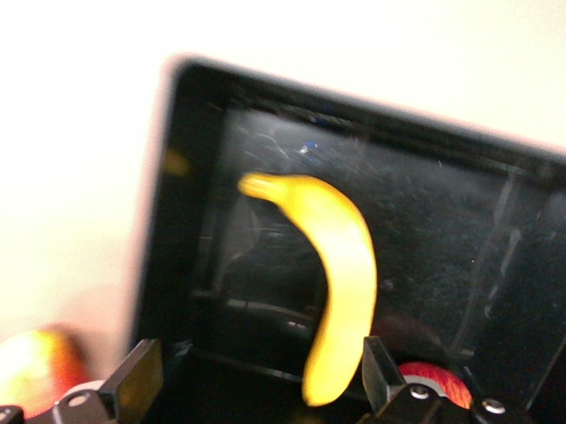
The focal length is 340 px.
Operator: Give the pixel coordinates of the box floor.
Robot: (424, 230)
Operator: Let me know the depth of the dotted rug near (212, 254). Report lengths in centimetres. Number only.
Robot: Dotted rug not found
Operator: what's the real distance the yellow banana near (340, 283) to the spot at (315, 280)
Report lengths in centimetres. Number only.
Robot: 4.6
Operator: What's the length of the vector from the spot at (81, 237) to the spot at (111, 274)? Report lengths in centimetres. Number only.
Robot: 4.0
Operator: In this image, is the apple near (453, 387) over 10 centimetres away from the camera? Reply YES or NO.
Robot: YES
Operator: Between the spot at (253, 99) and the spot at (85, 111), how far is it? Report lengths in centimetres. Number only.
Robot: 13.0
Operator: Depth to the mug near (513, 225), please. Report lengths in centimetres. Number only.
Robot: Mug not visible
